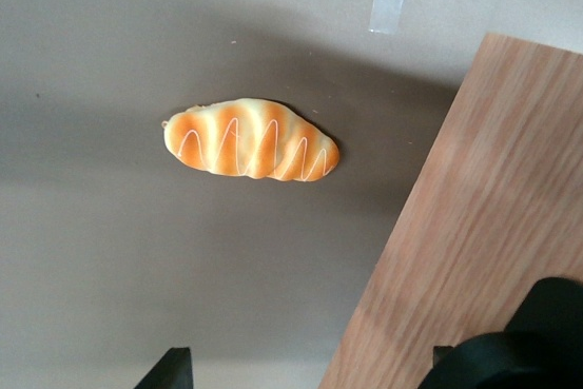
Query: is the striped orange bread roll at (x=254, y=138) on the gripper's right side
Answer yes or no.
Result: No.
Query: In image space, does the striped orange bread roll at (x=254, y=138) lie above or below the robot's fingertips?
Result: Above.
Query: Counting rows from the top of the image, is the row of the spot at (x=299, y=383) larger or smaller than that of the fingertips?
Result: Larger.
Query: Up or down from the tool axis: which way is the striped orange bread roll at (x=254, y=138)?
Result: Up.
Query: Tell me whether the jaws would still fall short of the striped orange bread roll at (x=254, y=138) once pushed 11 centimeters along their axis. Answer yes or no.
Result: Yes.
